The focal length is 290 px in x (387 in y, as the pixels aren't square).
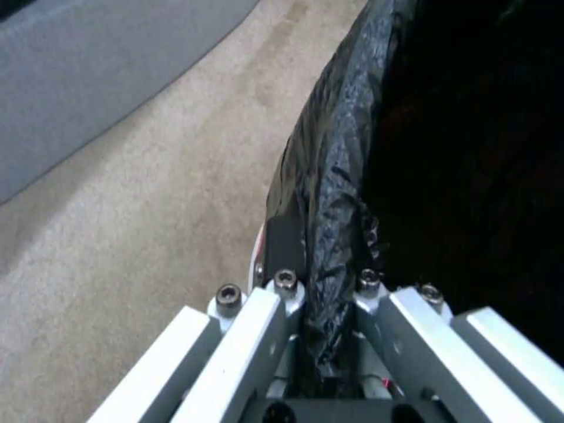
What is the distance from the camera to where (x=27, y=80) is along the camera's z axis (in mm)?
390

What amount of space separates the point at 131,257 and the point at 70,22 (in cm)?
26.6

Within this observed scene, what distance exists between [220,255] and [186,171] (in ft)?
0.46

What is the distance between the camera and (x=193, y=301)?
415mm

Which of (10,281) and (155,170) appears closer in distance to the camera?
(10,281)

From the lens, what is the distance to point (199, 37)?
0.61 m

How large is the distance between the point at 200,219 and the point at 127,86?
0.23 metres

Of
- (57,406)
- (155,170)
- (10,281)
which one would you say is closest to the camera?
(57,406)

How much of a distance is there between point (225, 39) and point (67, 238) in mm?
465

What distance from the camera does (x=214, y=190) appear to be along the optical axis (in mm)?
500

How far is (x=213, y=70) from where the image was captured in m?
0.63

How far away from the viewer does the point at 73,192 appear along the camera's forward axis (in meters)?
0.46

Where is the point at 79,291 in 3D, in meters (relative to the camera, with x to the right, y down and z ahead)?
(-0.285, 0.085, 0.399)

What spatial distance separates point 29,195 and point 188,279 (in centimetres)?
28.1

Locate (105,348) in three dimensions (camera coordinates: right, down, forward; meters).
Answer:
(-0.232, 0.135, 0.374)

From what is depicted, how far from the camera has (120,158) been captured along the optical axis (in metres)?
0.50

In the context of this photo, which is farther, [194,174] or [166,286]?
[194,174]

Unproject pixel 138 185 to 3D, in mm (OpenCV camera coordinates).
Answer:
(-243, -32, 484)

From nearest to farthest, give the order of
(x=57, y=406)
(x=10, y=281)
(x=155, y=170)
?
(x=57, y=406) → (x=10, y=281) → (x=155, y=170)

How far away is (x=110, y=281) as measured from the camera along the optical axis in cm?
41.1

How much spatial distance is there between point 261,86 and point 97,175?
13.63 inches

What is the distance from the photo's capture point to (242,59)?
66.2cm

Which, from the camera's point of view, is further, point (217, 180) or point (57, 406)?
point (217, 180)
